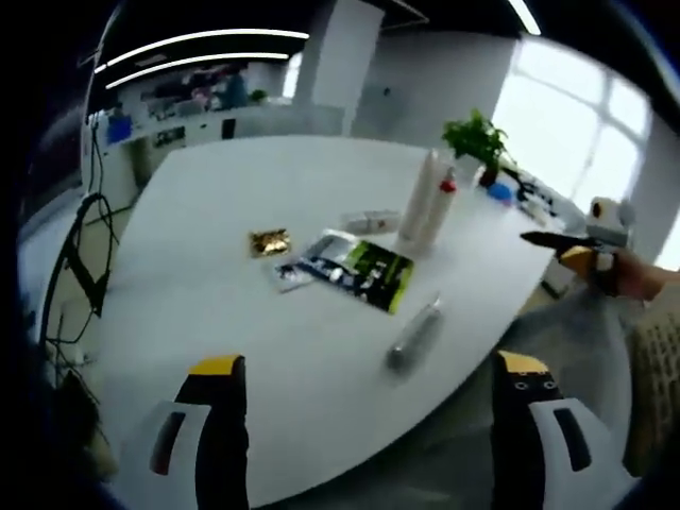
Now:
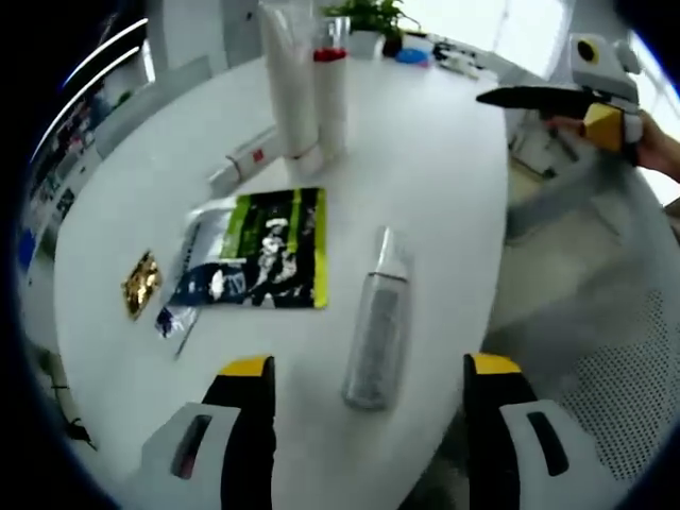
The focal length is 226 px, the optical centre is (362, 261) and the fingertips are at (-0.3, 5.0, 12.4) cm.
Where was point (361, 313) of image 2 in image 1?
[416, 321]
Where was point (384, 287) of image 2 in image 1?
[431, 312]
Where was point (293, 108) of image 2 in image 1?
[419, 212]
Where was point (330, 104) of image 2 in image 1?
[436, 218]
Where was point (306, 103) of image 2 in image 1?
[425, 212]
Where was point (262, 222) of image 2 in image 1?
[374, 260]
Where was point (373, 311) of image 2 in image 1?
[422, 319]
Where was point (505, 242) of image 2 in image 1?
[505, 336]
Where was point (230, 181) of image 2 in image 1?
[360, 227]
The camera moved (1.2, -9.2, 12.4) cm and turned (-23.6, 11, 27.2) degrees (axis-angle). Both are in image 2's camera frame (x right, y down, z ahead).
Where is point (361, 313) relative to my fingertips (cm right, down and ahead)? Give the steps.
Match in image 1: (416, 321)
Lens distortion: small
Corrected for the turn = (416, 321) rotated by (23.6, -11, -27.2) degrees = (371, 209)
Parallax in y = 209 - 313 = -104 px
Pixels from centre = 209 - 261 = -52 px
Depth = (focal length · move down - pixels from centre · move ahead) / parallax = (226 · (-9.2) - (-52) · 12.4) / (-104) = (-2079.2 - (-644.8)) / (-104) = -1434.4 / (-104) = 13.8 cm
Right of the camera = (x - centre x) · depth / focal length = (361 - 362) · 13.8 / 226 = -0.1 cm
Down from the camera = (y - centre y) · depth / focal length = (313 - 261) · 13.8 / 226 = 3.2 cm
From the fingertips = (right, down, depth) - fingertips = (-0.1, 3.2, 13.8) - (-0.3, 5.0, 12.4) = (0.2, -1.8, 1.4) cm
Between the fingers? no
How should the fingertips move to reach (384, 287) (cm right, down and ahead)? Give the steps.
Match in image 1: (431, 312)
Lens distortion: small
Corrected for the turn = (431, 312) rotated by (23.6, -11, -27.2) degrees = (381, 194)
Parallax in y = 194 - 287 = -93 px
Pixels from centre = 194 - 261 = -67 px
Depth = (focal length · move down - pixels from centre · move ahead) / parallax = (226 · (-9.2) - (-67) · 12.4) / (-93) = (-2079.2 - (-830.8)) / (-93) = -1248.4 / (-93) = 13.4 cm
Right of the camera = (x - centre x) · depth / focal length = (384 - 362) · 13.4 / 226 = 1.3 cm
Down from the camera = (y - centre y) · depth / focal length = (287 - 261) · 13.4 / 226 = 1.5 cm
From the fingertips = (right, down, depth) - fingertips = (1.3, 1.5, 13.4) - (-0.3, 5.0, 12.4) = (1.6, -3.5, 1.0) cm
Between the fingers? no
